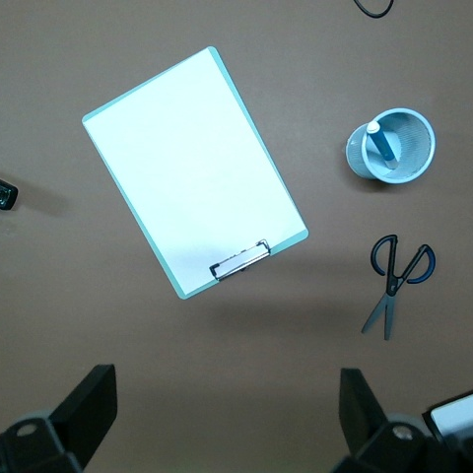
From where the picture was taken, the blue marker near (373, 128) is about 43.8 centimeters away.
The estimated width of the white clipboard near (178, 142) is 22.0 centimeters.
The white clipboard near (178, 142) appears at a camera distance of 55.7 centimeters.
